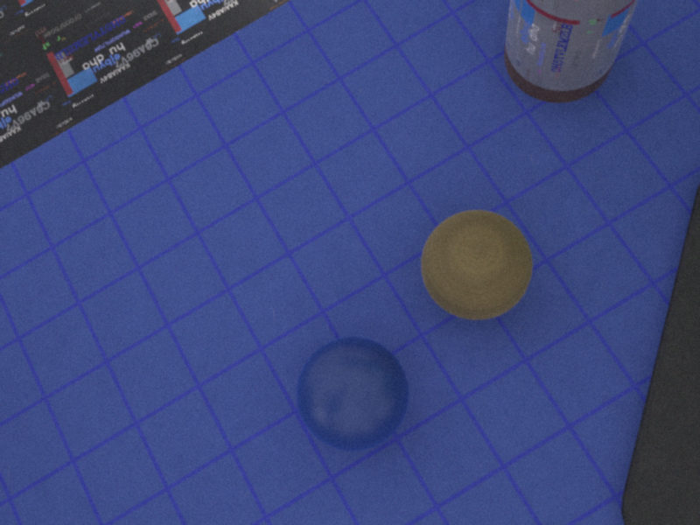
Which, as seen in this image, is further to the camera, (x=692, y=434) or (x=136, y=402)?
(x=136, y=402)

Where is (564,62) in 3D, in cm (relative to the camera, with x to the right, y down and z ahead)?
(11.2, -10.5, 41.0)

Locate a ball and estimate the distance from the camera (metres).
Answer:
(353,394), 0.366 metres

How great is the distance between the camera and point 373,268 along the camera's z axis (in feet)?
1.445

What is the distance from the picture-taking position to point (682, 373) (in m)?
0.395

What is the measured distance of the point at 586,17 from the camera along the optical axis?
370 millimetres

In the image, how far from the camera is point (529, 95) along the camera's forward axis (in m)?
0.457

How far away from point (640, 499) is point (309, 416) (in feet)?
0.546

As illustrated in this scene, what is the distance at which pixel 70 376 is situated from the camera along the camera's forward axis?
0.445 meters

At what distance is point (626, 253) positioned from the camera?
0.425 metres

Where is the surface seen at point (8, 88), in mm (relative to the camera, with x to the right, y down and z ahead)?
(-584, -297, 1341)

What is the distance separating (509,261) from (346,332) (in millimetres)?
103

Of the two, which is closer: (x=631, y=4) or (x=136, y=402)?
(x=631, y=4)

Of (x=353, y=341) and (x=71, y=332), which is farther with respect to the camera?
(x=71, y=332)

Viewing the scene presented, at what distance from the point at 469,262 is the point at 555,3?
0.127 metres

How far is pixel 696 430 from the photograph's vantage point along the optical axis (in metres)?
0.387

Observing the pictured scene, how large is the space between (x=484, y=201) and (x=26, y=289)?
27.2 cm

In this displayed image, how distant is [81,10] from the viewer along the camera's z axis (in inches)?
53.75
